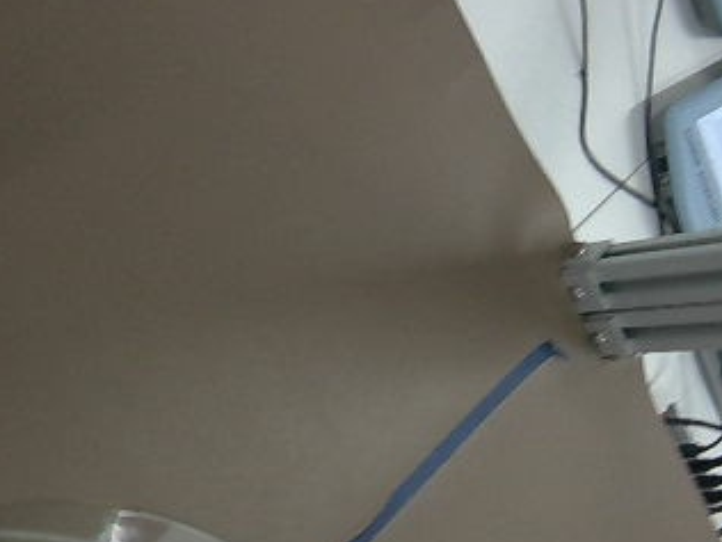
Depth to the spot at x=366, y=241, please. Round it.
That's 53 centimetres.
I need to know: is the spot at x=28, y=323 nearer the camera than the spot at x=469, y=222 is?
Yep.
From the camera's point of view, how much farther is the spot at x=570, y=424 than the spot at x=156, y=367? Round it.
It's 15 centimetres deeper.
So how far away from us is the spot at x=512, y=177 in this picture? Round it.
It's about 60 centimetres away.
